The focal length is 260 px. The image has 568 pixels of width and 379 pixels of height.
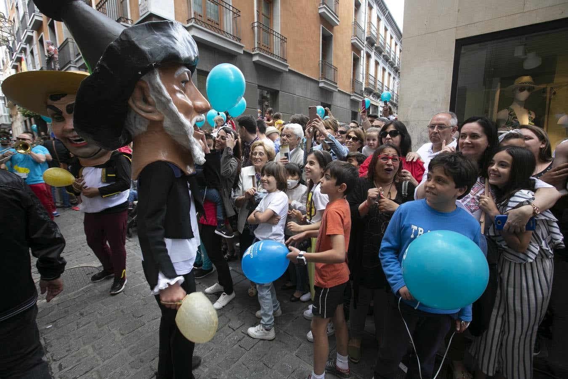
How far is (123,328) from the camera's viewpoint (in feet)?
8.79

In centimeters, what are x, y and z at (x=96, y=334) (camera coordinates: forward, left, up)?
(260, 187, -144)

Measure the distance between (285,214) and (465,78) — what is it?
15.0 ft

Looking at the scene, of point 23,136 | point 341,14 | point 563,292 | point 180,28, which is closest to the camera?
point 180,28

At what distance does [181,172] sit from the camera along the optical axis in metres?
1.66

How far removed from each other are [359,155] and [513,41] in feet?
12.7

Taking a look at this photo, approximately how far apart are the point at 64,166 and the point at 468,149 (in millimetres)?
7745

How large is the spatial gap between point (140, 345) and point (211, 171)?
5.80 ft

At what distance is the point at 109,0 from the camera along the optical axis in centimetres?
911

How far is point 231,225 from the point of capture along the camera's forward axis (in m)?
3.46

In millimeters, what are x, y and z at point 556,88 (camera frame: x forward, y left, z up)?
(4375, -4556, 1685)

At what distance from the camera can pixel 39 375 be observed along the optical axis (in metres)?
1.53

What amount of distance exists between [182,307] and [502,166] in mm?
2262

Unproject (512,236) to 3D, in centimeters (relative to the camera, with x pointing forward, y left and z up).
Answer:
(175, -153, -31)

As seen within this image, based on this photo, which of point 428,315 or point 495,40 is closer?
point 428,315

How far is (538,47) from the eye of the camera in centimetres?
430

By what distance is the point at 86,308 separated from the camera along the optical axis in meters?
3.01

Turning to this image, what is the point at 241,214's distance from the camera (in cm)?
325

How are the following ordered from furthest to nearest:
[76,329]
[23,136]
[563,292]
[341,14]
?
[341,14]
[23,136]
[76,329]
[563,292]

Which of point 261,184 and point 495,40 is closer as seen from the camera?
point 261,184

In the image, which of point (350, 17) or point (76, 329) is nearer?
point (76, 329)

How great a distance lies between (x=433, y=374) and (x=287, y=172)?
7.66 feet

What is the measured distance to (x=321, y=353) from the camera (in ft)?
6.33
